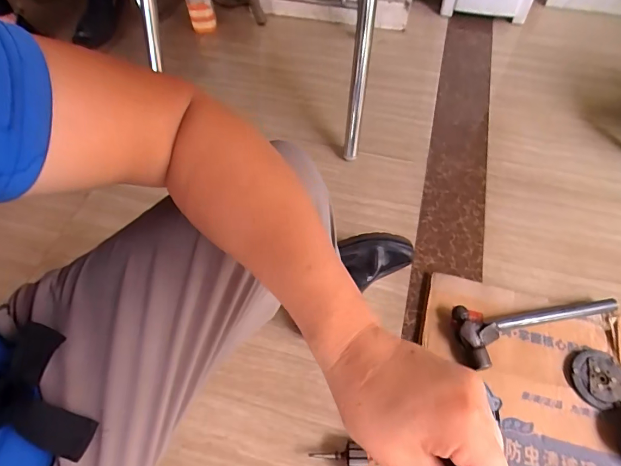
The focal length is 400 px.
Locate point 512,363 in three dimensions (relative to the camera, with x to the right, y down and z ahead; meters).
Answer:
(0.379, 0.245, 0.732)

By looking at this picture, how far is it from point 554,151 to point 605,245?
297mm

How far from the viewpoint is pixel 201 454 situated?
2.262 ft

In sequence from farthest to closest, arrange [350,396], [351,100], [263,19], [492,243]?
[263,19] > [351,100] > [492,243] > [350,396]

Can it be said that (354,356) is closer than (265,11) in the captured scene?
Yes

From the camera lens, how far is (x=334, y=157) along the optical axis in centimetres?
102.8

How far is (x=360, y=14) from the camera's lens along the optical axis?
997 mm

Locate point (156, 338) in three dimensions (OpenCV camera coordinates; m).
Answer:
(-0.149, 0.103, 0.391)

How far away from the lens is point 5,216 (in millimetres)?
940

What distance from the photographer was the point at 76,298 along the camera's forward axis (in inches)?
15.70

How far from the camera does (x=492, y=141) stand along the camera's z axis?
1.081 metres

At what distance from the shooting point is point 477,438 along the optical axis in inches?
8.12

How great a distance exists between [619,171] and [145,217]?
1183mm

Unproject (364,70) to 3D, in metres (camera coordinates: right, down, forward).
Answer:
(0.151, -0.447, 1.088)

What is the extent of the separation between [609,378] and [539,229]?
35.2cm

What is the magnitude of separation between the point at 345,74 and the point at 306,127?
21.9 centimetres

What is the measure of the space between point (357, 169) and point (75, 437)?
0.831 metres

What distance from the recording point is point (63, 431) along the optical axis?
336 millimetres

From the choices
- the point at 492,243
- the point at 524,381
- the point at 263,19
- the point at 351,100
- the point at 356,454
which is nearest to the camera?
the point at 356,454

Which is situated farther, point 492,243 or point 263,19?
point 263,19

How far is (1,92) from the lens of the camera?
0.214 m

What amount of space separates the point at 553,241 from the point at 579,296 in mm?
140

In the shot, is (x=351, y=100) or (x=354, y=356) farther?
(x=351, y=100)
